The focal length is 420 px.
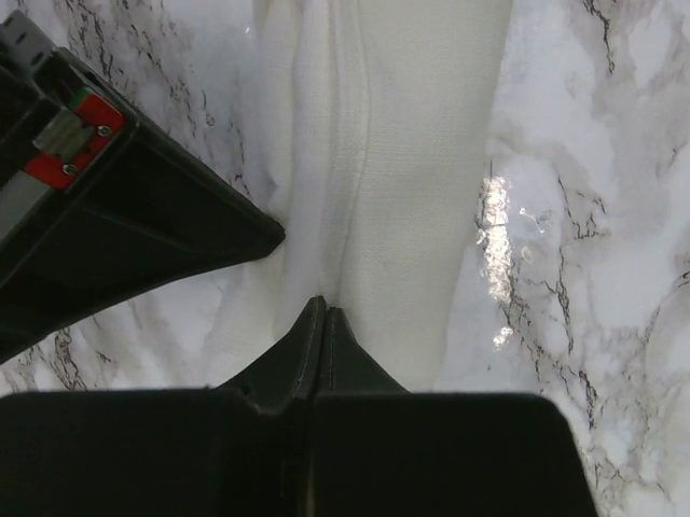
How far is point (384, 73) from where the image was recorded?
0.161m

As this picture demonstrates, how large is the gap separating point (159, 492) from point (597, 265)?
18.5 cm

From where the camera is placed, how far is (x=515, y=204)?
0.553ft

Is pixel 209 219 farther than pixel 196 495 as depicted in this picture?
Yes

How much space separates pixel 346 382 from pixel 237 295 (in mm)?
115

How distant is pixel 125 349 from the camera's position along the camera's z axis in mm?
195

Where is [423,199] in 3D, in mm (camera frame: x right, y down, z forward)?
(30, -26, 169)

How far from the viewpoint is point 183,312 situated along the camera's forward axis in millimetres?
188

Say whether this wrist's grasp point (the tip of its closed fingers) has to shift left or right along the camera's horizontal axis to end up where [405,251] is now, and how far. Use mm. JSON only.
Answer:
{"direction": "right", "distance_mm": 30}

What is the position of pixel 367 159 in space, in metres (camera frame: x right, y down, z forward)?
(0.008, -0.041, 0.167)

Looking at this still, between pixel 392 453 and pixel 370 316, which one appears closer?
pixel 392 453

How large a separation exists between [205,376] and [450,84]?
16.4 cm

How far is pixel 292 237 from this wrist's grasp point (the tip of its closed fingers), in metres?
0.042

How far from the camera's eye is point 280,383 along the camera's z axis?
0.080 metres

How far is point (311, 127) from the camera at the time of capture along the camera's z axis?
0.164 m

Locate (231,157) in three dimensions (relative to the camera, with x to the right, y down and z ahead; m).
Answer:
(-0.047, -0.043, 0.170)

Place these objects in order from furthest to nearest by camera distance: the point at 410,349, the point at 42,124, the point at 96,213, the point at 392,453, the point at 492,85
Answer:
the point at 410,349 → the point at 492,85 → the point at 96,213 → the point at 42,124 → the point at 392,453

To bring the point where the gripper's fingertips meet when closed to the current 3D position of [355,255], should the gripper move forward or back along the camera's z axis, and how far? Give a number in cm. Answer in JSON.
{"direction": "forward", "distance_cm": 2.5}

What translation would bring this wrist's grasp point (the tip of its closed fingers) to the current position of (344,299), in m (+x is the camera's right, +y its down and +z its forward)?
(0.005, -0.004, 0.027)

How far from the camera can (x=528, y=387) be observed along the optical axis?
186 millimetres

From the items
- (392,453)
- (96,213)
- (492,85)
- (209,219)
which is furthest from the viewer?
(492,85)

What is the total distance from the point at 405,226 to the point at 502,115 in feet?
0.184

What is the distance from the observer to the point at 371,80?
6.34 inches

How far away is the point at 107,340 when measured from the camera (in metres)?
0.194

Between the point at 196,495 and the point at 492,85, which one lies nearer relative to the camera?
the point at 196,495

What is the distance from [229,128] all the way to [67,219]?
0.080 m

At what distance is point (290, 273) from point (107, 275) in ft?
0.239
